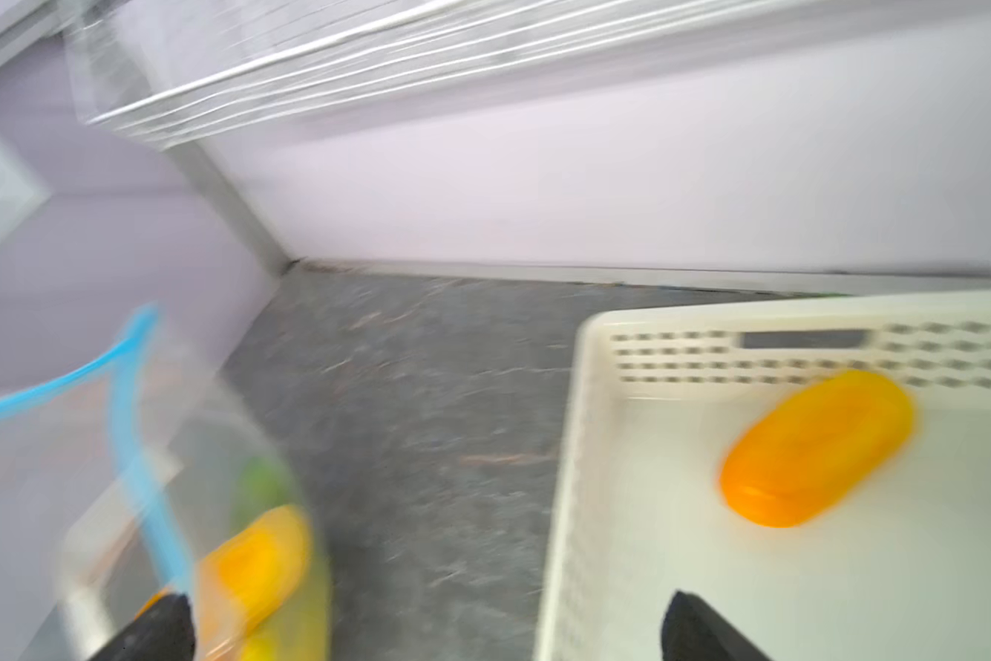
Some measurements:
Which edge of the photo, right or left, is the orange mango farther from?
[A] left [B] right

A

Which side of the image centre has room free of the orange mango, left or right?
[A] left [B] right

A

